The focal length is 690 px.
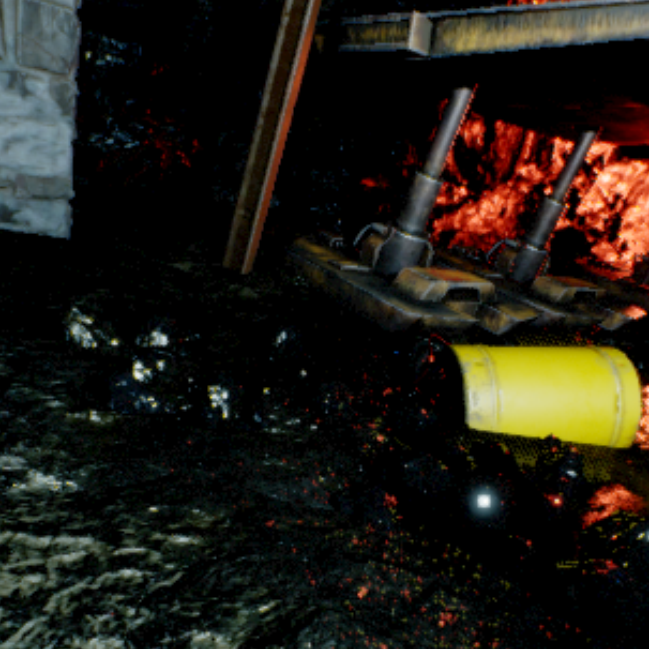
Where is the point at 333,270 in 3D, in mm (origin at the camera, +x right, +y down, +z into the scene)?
(85, -366, 5433)

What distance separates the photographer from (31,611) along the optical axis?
1.70 m

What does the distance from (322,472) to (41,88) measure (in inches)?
132

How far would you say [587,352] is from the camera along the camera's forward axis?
14.6 ft

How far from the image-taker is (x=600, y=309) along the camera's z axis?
6.74 meters

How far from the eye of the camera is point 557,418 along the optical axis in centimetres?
415

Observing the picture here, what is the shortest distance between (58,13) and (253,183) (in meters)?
1.51

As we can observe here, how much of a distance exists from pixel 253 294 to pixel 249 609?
11.0 ft

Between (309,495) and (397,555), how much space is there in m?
0.45

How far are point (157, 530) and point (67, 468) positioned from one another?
1.54 ft

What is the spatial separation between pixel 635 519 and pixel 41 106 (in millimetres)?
4365

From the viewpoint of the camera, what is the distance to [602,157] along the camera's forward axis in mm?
10820

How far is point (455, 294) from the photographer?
5.65m

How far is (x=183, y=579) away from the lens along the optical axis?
1.94 m

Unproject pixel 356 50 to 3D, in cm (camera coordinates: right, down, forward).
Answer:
(23, -175, 491)

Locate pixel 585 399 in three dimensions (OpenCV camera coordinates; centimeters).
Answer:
(165, 49, 419)

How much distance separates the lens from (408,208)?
5.73 meters

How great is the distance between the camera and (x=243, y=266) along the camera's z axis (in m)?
5.31
